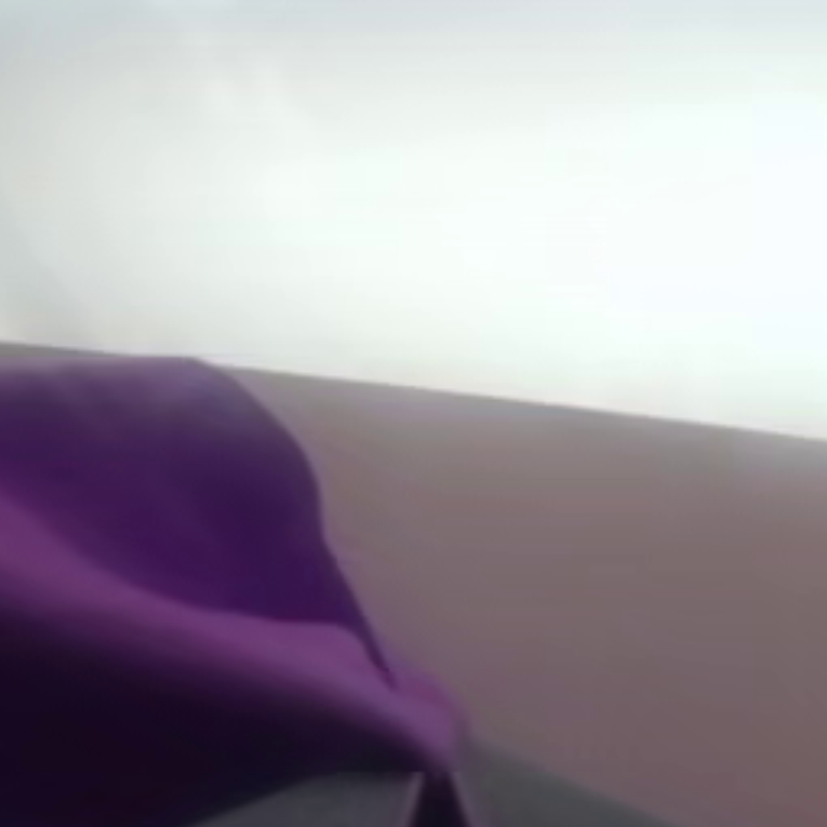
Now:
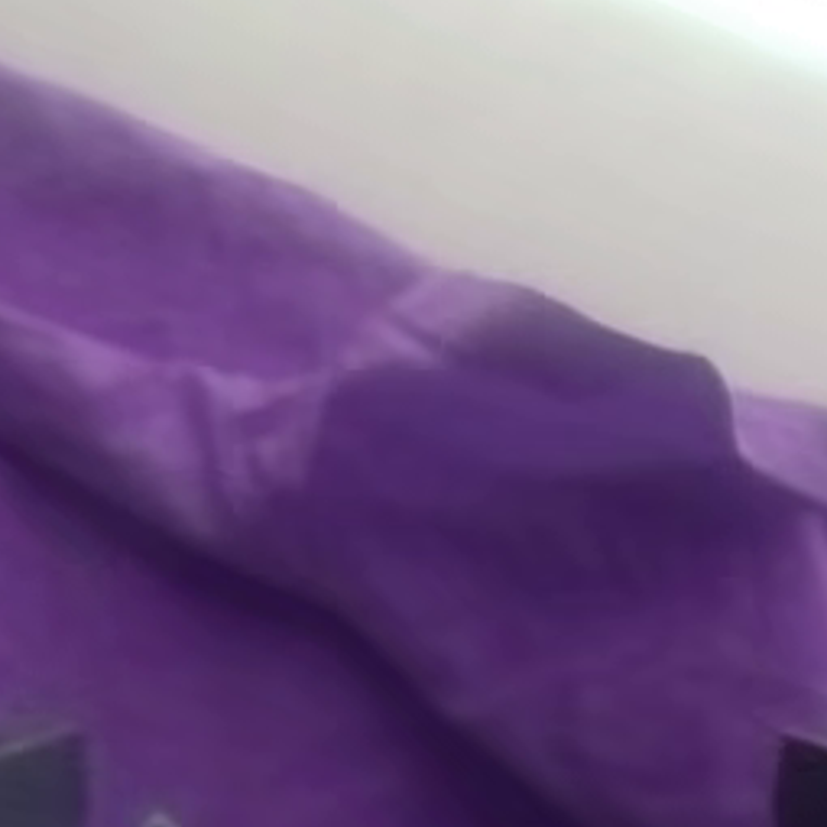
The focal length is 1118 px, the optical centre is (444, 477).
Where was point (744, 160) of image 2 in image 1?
[560, 534]
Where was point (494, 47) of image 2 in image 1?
[371, 488]
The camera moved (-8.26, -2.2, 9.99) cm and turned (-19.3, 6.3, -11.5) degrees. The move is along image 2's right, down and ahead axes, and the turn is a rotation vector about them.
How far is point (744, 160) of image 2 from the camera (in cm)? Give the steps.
Match in image 1: (560, 534)
Lens distortion: too large to triangulate
Depth ≈ 31.9 cm
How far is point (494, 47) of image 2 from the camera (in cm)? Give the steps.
Match in image 1: (371, 488)
Lens distortion: too large to triangulate
Depth ≈ 34.5 cm
